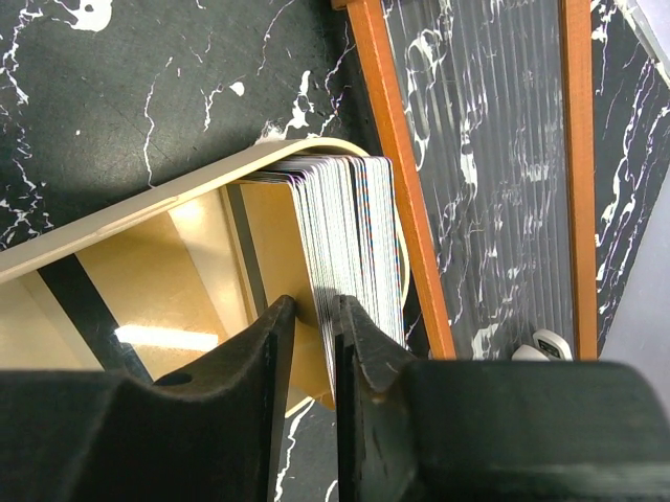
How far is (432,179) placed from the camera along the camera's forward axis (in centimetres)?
24.9

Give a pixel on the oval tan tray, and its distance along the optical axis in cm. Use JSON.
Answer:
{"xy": [158, 199], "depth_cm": 13.3}

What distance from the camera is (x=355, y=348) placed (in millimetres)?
91

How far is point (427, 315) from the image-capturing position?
24.2 centimetres

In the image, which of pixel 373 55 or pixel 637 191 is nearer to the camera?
pixel 373 55

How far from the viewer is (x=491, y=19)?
246 mm

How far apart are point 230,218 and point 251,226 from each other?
1.8 centimetres

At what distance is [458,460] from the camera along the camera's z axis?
0.030 metres

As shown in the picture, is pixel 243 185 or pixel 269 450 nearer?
pixel 269 450

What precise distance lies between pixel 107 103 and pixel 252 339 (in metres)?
0.112

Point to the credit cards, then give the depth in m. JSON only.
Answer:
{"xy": [351, 220], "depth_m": 0.148}

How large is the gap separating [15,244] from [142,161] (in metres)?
0.052

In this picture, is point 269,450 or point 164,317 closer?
point 269,450

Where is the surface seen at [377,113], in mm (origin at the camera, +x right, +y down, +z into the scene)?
(19, -65, 190)

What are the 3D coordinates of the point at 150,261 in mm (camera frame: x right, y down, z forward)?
(-74, 3, 164)

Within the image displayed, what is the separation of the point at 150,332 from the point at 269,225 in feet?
0.237

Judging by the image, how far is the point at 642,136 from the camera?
40.1cm

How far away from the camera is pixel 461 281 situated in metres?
0.287

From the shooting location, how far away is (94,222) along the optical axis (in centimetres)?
13.4
